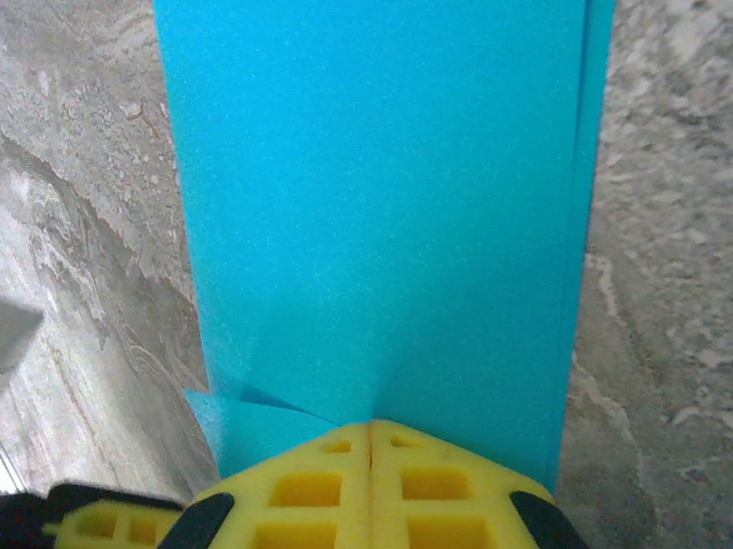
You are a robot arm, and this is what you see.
Question: distance camera the surface at (107, 430)
A rough figure will do. Reply in plain English.
Answer: Somewhere near 0.22 meters.

Question: Could you check which is nearer to the camera, the paper at pixel (389, 206) or the surface at (73, 125)? Reply in plain English.
Answer: The paper at pixel (389, 206), it seems.

Question: The surface at (115, 122) is how far from the camera? A rough figure will do. Reply in plain English.
Answer: Its depth is about 0.15 meters.

Question: I'd like the distance from the camera to the surface at (494, 228). A rough figure will do. Reply in plain English.
Answer: Depth: 0.07 meters.

Question: From where the camera stands, is the surface at (87, 87) or the surface at (6, 243) closer? Reply in plain English.
Answer: The surface at (87, 87) is closer.

Question: the surface at (124, 299) further than 0.089 meters from cam
Write 1 for yes and 0 for no.
Answer: 1

